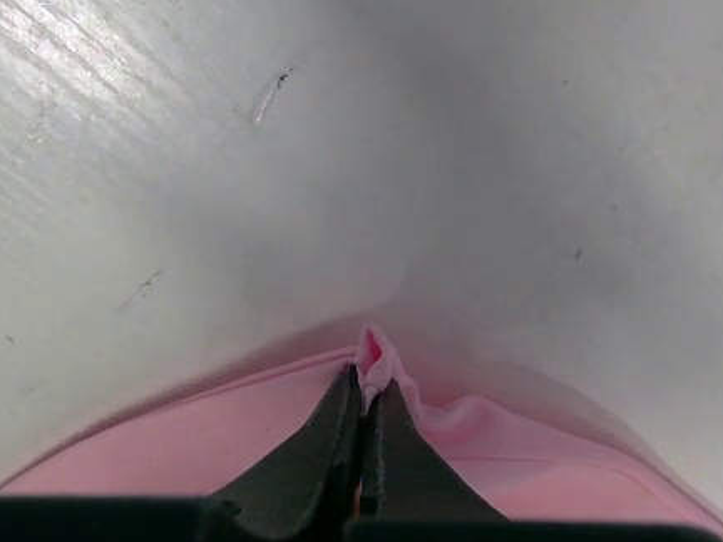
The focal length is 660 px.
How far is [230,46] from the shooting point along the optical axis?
4.98 inches

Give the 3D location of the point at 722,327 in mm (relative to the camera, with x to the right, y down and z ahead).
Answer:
(99, 15, 173)

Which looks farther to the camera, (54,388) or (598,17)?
(54,388)

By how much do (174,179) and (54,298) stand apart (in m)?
0.042

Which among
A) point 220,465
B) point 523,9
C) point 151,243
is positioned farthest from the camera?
point 220,465

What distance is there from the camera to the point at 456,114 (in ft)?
0.447

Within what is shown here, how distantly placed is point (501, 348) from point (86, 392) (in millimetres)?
107

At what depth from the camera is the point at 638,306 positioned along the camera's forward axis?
16.7 cm

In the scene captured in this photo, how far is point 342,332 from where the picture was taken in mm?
164

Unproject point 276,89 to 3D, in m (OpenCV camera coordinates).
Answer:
(-0.016, -0.035, 0.131)

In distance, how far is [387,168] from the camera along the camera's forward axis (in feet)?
0.464

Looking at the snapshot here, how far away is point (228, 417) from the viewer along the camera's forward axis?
0.567 ft

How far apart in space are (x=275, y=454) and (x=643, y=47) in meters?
0.106

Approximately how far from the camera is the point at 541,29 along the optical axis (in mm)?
128

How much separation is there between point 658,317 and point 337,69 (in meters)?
0.105

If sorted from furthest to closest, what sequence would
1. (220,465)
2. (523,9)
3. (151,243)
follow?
(220,465) > (151,243) > (523,9)

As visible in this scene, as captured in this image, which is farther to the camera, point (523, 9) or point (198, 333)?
point (198, 333)

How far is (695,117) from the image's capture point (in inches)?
5.51

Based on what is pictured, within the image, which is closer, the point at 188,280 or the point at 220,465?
the point at 188,280

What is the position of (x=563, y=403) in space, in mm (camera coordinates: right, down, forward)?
(58, 38, 184)

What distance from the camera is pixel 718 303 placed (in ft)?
0.551

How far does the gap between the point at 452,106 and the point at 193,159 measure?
0.178ft

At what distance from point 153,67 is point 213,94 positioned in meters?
0.012
